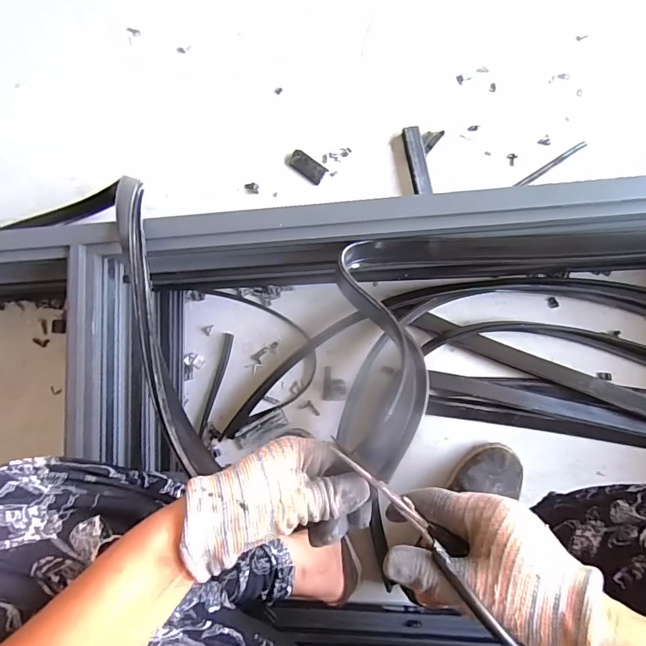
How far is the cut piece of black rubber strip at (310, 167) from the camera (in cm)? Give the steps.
Endpoints: (290, 155), (323, 178)
Real size ~ 6.9 cm
Apparent size = sqrt((323 - 290)**2 + (178 - 155)**2) = 40 px
Focal length ~ 420 px
Distance = focal length * real size / apparent size = 420 * 6.9 / 40 = 72.5 cm
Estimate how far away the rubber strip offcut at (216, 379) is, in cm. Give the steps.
Endpoints: (230, 333), (202, 438)
Real size ~ 18.0 cm
Apparent size = sqrt((230 - 202)**2 + (438 - 333)**2) = 109 px
Distance = focal length * real size / apparent size = 420 * 18.0 / 109 = 69.4 cm
